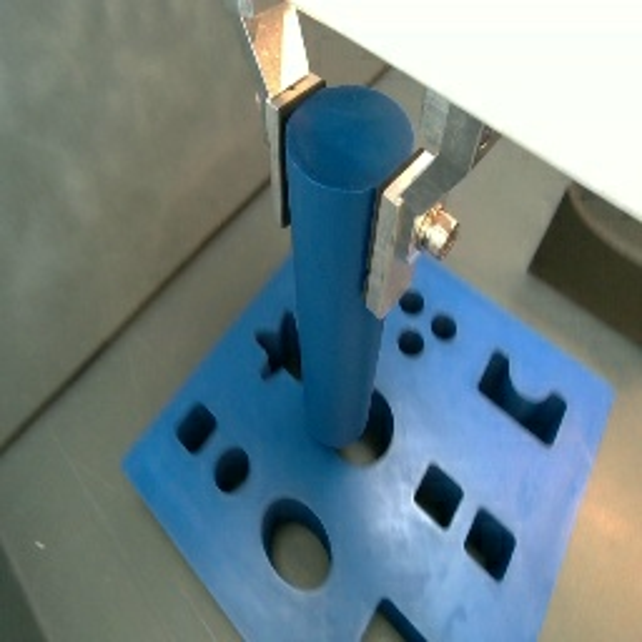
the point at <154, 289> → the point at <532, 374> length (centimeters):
30.8
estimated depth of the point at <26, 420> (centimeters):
30.7
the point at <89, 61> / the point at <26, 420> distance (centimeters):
22.5
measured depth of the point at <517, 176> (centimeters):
41.5
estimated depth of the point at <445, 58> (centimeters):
7.7
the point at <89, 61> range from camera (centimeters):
32.2
